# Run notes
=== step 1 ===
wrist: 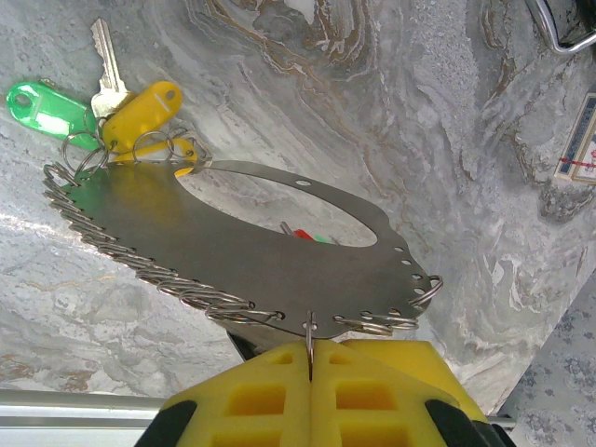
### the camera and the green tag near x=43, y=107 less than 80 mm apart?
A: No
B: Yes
A

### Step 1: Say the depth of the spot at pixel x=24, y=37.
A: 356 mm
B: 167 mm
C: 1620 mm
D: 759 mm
B

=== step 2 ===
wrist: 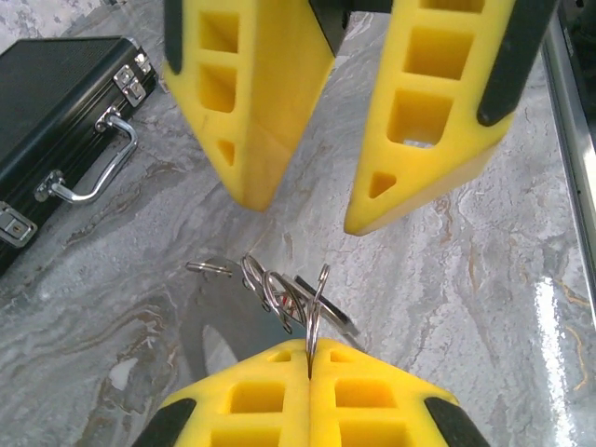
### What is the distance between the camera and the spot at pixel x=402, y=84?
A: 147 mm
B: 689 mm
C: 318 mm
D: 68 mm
D

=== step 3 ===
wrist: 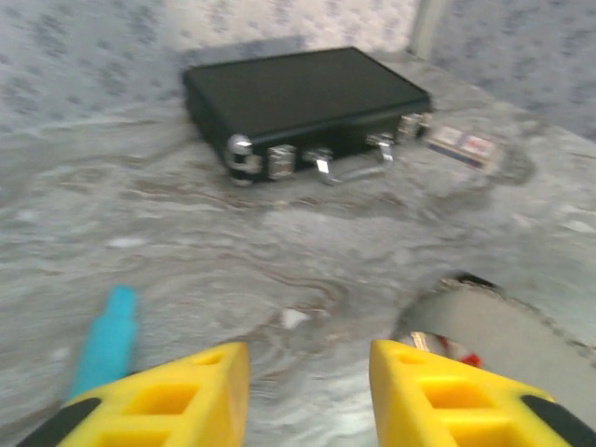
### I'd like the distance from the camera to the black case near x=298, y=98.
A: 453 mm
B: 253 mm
A

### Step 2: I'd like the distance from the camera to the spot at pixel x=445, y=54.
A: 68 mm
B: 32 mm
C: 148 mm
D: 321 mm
A

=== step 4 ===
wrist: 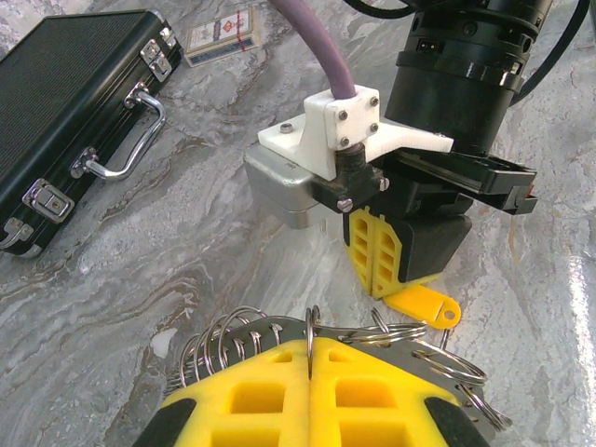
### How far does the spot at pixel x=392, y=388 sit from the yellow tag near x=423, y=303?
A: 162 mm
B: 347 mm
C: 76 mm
A

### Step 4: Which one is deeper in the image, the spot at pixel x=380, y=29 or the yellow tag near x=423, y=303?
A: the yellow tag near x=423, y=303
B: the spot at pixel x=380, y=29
B

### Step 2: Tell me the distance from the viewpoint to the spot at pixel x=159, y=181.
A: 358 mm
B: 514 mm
A

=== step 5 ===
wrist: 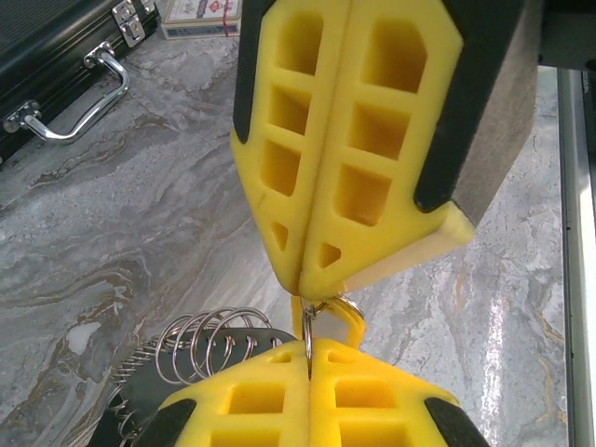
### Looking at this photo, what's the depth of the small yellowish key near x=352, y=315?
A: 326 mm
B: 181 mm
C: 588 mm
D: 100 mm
D

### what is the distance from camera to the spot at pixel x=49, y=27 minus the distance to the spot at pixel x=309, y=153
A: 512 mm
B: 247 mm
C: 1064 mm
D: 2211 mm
B

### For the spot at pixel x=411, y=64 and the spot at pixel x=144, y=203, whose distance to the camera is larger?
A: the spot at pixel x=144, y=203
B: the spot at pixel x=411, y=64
A

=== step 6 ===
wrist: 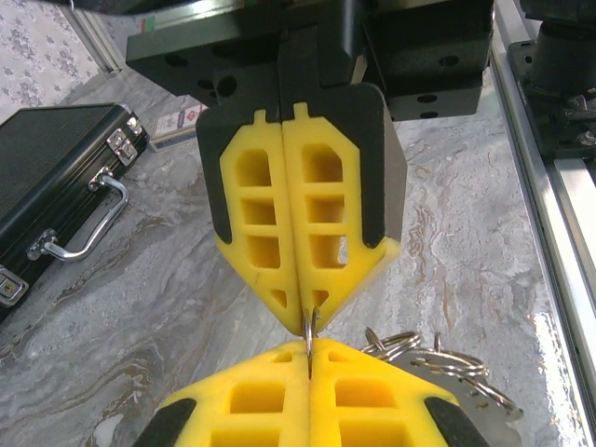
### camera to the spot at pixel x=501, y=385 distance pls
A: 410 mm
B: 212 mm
B

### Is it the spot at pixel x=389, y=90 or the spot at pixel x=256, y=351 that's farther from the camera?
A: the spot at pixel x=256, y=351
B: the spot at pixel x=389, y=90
A

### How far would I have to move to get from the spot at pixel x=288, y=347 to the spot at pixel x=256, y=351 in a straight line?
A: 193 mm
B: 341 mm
A

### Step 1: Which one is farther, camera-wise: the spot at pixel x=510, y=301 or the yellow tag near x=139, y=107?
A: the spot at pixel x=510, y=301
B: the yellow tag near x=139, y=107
A

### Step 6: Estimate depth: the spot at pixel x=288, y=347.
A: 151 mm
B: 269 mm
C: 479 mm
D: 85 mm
D

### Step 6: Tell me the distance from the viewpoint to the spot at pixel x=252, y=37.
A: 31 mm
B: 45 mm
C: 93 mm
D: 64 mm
C

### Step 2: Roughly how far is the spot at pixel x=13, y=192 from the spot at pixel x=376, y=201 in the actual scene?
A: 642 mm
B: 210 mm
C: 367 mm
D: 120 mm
C

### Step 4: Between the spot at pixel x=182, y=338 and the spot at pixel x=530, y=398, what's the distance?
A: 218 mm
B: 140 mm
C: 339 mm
A

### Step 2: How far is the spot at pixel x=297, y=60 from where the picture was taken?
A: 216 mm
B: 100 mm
B

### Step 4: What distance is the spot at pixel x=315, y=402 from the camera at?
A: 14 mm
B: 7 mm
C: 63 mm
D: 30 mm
C

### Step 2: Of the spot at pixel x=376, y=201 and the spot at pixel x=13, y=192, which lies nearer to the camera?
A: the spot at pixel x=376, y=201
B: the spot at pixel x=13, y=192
A

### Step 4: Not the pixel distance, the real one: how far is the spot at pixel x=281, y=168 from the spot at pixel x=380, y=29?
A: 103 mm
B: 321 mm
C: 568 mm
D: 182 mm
B

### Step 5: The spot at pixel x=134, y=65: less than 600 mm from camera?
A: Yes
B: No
A

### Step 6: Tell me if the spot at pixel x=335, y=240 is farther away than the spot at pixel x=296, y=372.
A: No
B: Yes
B

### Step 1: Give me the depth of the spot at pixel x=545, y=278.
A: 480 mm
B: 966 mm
A

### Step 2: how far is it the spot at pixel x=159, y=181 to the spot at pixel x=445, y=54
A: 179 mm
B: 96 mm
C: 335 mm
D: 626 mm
C

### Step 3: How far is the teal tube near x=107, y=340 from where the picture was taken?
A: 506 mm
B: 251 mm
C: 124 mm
B

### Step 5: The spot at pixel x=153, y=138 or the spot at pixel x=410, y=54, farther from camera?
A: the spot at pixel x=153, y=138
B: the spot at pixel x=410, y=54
A

